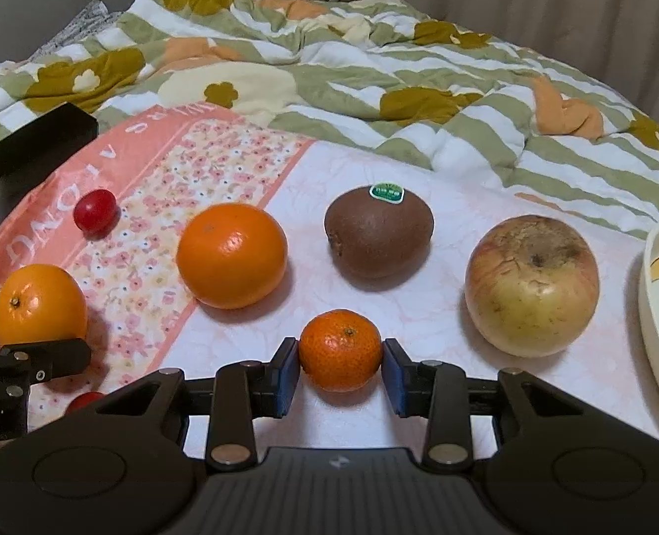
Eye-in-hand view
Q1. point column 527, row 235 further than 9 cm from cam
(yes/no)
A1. yes

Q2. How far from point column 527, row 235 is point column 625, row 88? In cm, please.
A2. approximately 141.1 cm

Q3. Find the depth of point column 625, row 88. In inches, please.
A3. approximately 36.3 in

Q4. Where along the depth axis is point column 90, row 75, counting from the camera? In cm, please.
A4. approximately 68.6 cm

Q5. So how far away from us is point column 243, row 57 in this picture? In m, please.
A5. approximately 0.736 m

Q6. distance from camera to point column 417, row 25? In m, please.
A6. approximately 0.869 m

